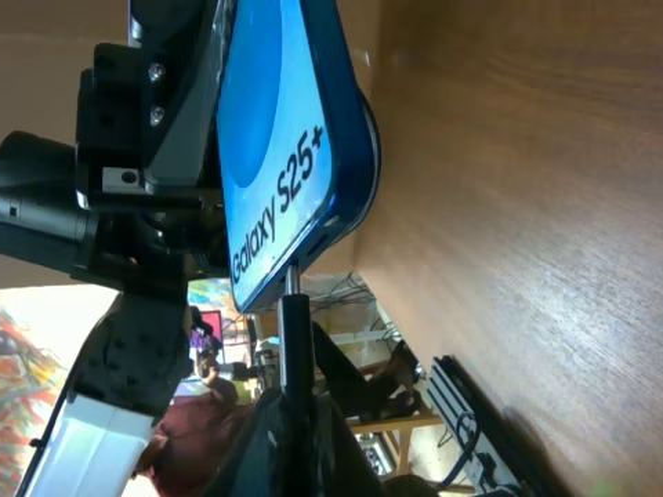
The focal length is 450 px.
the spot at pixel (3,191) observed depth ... 22 cm
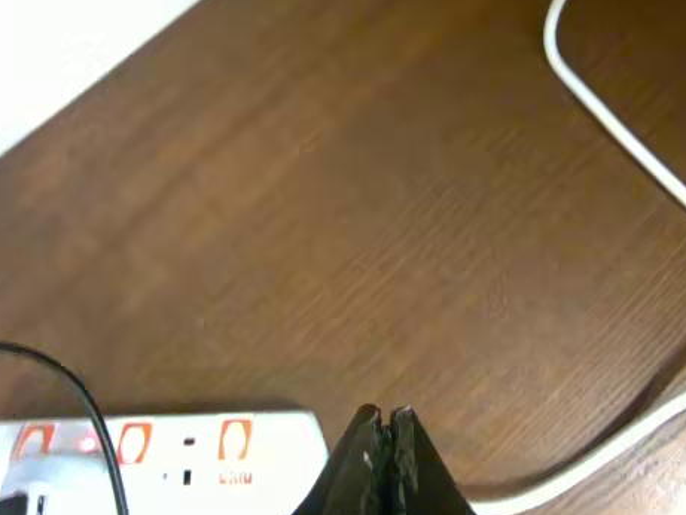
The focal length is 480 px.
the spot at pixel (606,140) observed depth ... 31 cm
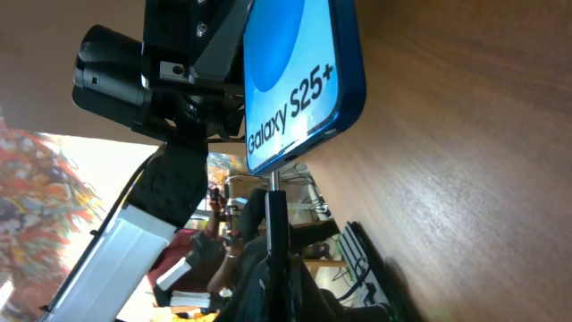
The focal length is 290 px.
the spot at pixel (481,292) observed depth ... 33 cm
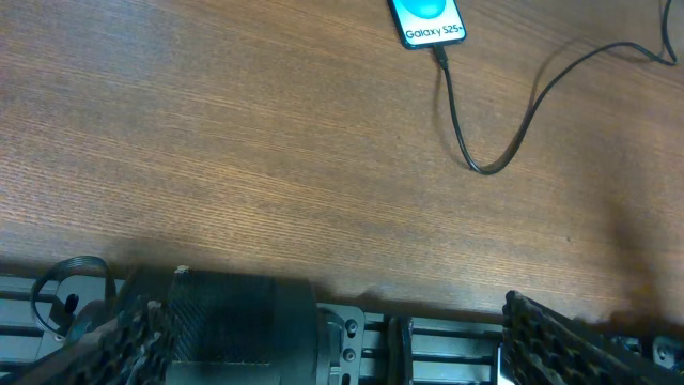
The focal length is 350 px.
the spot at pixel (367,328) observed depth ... 28 cm
